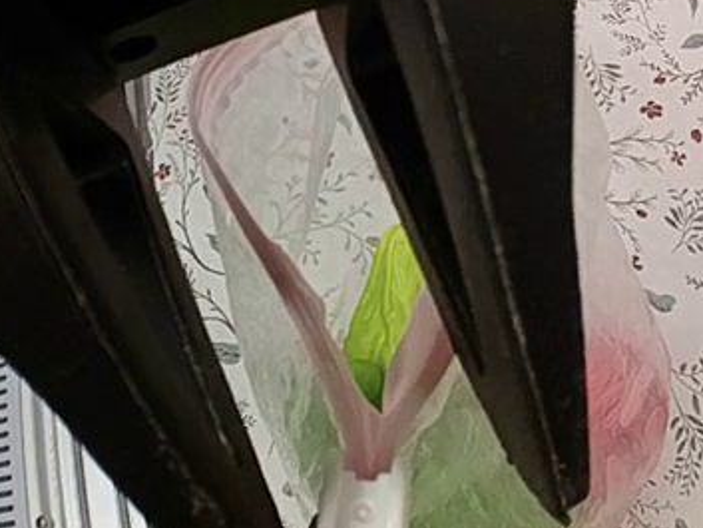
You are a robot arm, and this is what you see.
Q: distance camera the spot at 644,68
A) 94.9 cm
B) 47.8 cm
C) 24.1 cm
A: B)
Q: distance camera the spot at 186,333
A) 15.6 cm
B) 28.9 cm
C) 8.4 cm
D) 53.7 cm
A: C)
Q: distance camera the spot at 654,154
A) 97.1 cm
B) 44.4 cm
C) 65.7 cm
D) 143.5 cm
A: B)
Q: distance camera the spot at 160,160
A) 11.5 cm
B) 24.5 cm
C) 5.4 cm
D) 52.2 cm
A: D)
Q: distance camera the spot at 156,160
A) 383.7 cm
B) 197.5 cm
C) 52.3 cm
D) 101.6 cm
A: C)
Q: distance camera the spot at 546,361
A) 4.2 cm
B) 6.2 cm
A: B)
